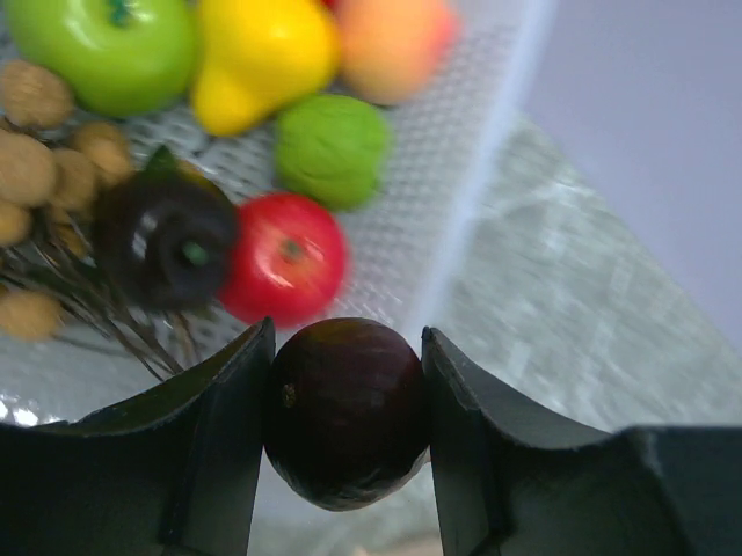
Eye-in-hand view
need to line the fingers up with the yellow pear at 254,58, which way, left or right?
left
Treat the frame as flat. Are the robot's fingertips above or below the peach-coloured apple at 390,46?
below
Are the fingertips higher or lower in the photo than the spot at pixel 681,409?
higher
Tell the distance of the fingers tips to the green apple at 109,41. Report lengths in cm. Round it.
approx. 17 cm
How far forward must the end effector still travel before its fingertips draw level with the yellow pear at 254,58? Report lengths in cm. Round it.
approx. 15 cm
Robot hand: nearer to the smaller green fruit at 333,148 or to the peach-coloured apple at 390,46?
the smaller green fruit
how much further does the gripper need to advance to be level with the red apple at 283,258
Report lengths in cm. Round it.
approx. 7 cm
